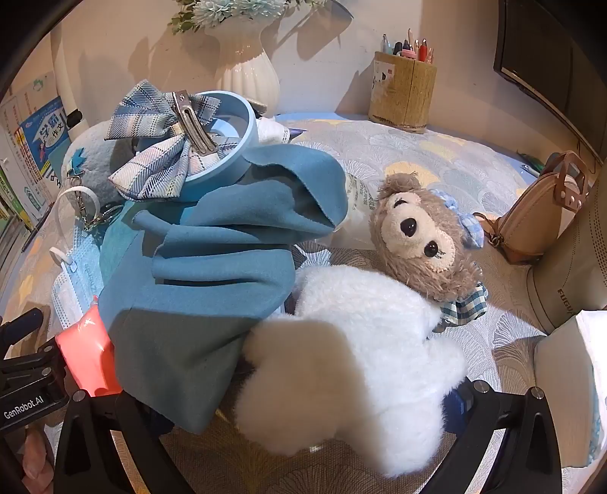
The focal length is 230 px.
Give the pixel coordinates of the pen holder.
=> (x=401, y=91)
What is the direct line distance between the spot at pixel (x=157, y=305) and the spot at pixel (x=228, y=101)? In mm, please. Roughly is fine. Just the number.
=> 109
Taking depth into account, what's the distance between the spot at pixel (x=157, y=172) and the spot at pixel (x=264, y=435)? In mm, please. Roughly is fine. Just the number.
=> 105
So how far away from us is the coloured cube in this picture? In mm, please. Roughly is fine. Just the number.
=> No coloured cube in this image
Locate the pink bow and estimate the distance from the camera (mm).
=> Not in this picture
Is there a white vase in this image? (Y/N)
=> Y
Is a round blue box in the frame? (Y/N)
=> Y
